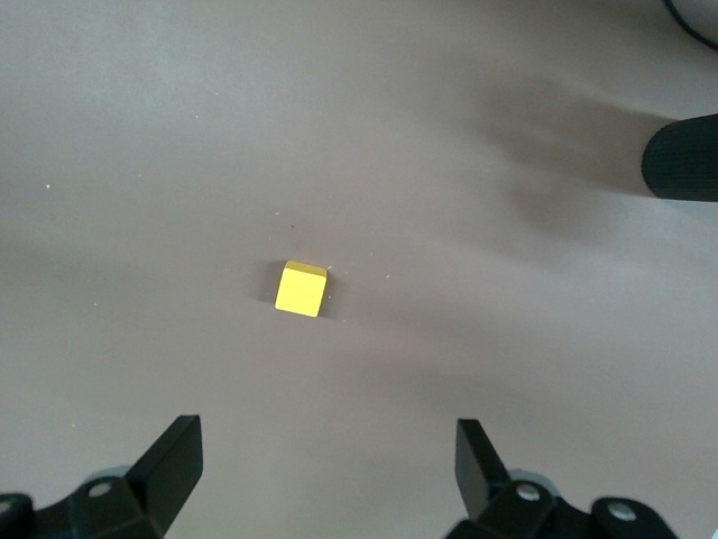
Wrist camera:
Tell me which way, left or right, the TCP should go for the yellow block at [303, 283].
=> Left.
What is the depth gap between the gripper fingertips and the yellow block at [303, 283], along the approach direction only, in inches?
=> Around 13.0 in.
